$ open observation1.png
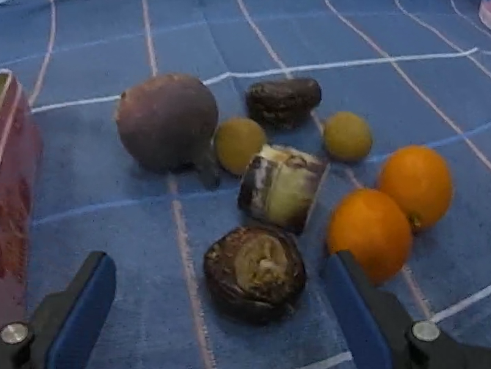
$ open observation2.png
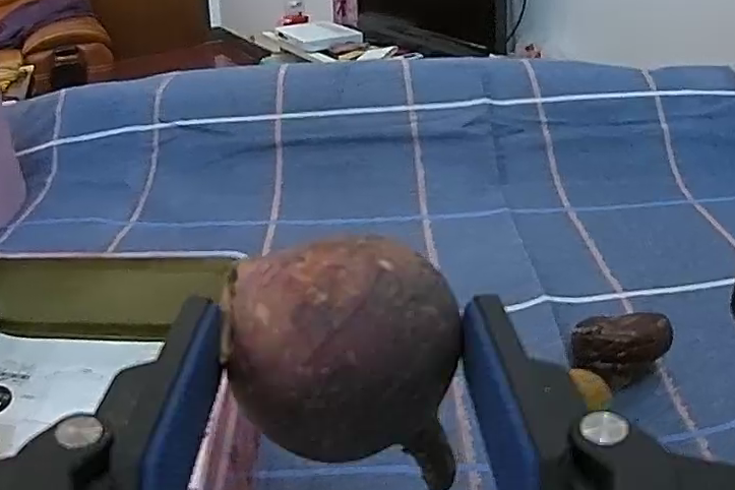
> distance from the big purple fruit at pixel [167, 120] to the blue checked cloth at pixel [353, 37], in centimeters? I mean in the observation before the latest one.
Somewhere around 20.5 centimetres.
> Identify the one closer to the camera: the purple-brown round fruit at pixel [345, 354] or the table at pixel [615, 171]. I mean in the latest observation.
The purple-brown round fruit.
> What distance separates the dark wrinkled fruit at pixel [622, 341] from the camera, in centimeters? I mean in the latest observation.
21.3 centimetres.
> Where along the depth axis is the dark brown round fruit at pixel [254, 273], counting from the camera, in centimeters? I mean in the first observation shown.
The camera is 12.3 centimetres from the dark brown round fruit at pixel [254, 273].
